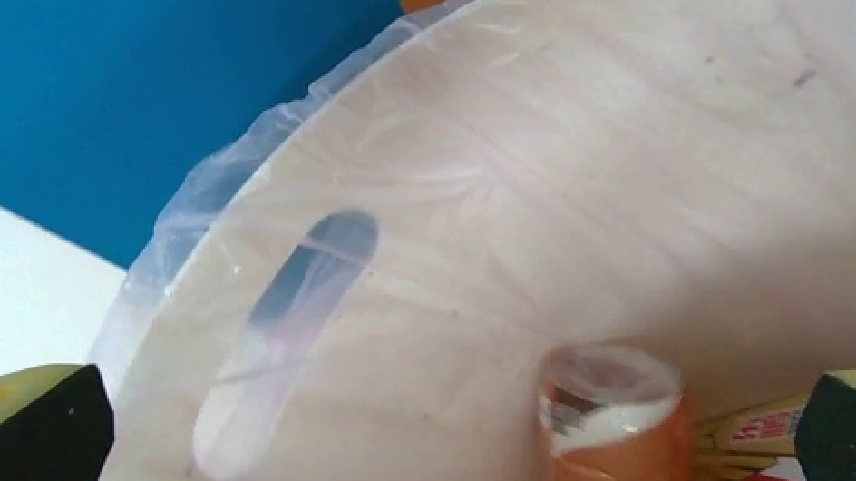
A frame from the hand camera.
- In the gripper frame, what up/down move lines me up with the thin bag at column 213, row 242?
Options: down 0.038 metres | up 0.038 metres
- down 0.038 metres
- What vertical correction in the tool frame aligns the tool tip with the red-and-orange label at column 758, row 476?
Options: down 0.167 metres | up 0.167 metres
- down 0.167 metres
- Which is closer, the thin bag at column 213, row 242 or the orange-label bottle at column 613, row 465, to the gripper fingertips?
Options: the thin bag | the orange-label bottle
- the thin bag
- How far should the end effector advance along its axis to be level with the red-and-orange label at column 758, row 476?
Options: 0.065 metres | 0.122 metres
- 0.122 metres
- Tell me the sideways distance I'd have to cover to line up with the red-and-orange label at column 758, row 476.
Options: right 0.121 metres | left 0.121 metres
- right 0.121 metres
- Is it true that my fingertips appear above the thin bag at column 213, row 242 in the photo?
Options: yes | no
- no
